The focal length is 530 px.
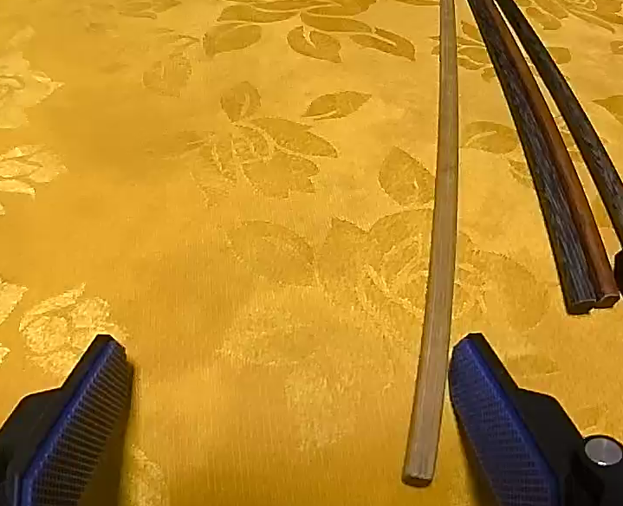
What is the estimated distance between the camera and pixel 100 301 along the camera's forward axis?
0.137 meters

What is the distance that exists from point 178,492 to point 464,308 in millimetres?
84

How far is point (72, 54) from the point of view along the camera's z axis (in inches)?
8.14

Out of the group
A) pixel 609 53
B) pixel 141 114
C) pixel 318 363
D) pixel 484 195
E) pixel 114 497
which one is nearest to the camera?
pixel 114 497

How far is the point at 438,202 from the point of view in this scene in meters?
0.157

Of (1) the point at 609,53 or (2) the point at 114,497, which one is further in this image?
(1) the point at 609,53

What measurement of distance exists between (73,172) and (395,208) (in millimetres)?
106

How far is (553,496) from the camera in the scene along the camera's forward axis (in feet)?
0.230

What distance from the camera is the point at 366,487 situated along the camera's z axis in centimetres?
11.0

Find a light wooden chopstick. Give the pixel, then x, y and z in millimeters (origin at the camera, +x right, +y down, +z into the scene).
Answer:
(446,190), at (41, -19, 159)

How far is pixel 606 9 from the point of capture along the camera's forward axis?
9.25 inches

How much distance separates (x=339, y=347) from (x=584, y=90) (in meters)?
0.150

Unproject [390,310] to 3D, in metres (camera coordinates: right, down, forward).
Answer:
(0.020, 0.015, 0.136)

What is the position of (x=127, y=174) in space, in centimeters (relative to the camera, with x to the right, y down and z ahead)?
(-5.9, -2.5, 16.3)

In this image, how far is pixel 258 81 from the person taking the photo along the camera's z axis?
0.627 ft

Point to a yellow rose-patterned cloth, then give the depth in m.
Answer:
(112, 152), 0.169 m

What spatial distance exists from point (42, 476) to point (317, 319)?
79 millimetres

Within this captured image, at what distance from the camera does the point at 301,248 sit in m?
0.147

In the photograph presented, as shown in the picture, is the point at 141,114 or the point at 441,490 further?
the point at 141,114
